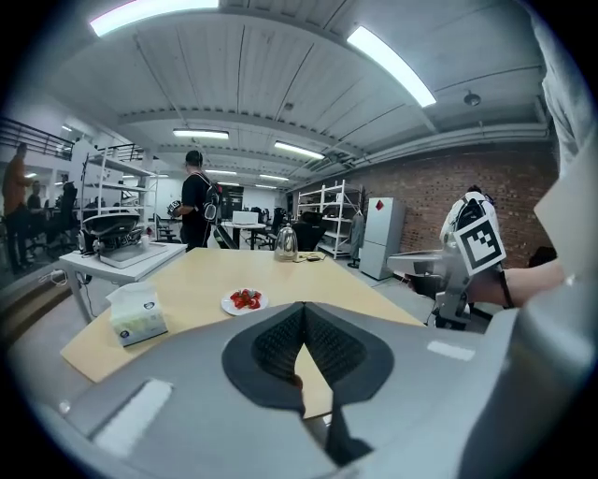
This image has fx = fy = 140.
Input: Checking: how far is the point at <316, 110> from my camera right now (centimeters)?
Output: 193.5 centimeters from the camera.
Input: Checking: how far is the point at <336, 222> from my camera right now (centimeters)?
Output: 414.4 centimeters from the camera.
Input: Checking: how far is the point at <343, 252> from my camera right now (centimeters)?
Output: 366.2 centimeters from the camera.
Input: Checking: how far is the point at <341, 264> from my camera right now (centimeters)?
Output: 317.7 centimeters from the camera.
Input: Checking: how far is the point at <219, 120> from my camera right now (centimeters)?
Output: 188.7 centimeters from the camera.
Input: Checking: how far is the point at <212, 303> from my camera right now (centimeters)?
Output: 38.5 centimeters from the camera.
